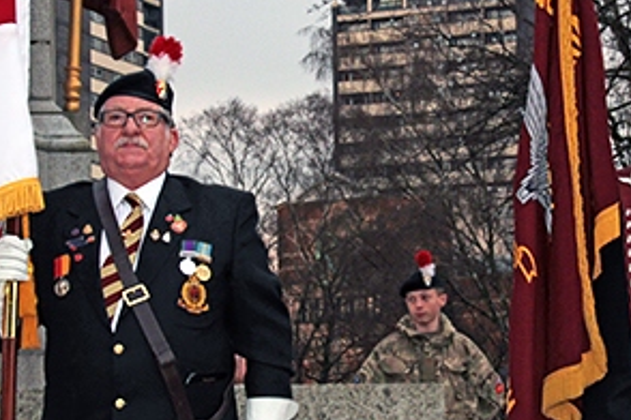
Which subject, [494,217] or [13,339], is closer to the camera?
[13,339]

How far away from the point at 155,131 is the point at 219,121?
40.1m

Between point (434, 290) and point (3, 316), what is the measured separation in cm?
590

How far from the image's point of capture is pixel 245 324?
5339 mm

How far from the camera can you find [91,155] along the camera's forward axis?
8362 millimetres

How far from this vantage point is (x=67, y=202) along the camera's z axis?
18.2 ft

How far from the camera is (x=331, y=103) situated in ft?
148

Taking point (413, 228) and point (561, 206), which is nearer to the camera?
point (561, 206)

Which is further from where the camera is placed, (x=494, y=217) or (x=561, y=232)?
(x=494, y=217)

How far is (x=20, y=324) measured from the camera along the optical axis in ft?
18.7

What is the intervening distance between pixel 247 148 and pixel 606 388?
39870mm

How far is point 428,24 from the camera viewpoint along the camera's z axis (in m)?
33.5

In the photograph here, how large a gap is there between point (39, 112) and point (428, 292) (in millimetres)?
3486

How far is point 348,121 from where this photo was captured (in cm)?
4239

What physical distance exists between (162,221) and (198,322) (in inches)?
13.3

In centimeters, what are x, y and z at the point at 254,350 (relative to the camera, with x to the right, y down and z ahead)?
(-18, 43, 531)

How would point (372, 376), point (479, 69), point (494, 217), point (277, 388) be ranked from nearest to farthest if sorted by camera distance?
point (277, 388) → point (372, 376) → point (479, 69) → point (494, 217)

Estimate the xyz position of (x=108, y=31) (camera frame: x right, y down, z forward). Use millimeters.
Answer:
(-1187, -1029, 10112)

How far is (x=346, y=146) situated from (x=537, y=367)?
36850mm

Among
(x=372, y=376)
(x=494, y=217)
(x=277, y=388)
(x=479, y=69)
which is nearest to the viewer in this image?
(x=277, y=388)

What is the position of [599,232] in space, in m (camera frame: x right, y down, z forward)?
(0.84, 0.07, 5.14)

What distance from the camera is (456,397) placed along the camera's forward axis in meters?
11.4

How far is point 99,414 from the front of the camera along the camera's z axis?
17.2ft
